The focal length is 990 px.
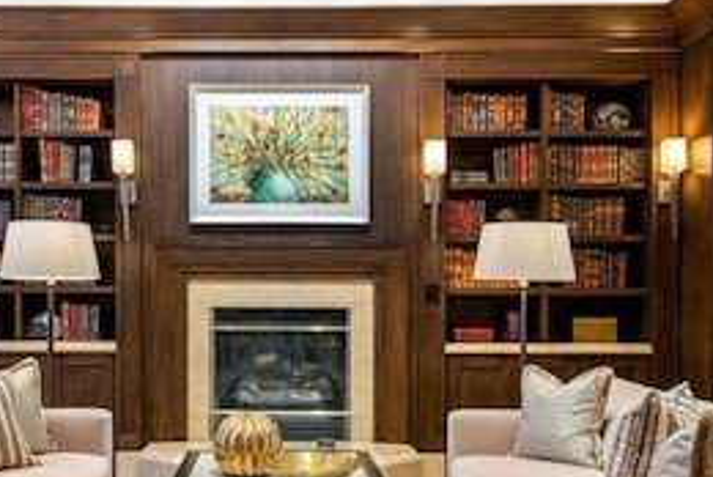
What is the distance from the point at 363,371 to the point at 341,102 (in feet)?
5.23

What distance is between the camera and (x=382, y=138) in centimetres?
598

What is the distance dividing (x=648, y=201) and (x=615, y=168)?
27 centimetres

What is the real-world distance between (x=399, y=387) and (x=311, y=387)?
0.52 meters

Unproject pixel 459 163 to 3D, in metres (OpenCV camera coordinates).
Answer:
(0.62, -0.46, 6.40)

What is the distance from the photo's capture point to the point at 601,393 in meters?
4.33

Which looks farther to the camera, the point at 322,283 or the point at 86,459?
the point at 322,283

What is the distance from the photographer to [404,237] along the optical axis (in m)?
5.95

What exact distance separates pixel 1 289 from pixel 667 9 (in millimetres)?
4221

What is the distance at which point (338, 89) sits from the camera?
596cm

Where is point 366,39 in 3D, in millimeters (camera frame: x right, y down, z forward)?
(37, -1145, 5967)

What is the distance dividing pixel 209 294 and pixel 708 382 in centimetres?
282

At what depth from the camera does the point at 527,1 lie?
6.14 metres

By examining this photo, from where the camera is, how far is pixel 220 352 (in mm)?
5880

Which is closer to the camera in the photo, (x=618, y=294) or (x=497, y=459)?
(x=497, y=459)

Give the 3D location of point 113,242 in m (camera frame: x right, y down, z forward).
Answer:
(-1.47, 0.03, 5.92)

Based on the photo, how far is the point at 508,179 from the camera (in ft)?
20.2

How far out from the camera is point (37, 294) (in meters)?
5.90

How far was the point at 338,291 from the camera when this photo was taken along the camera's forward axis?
5910 millimetres

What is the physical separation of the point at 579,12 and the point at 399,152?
4.29ft
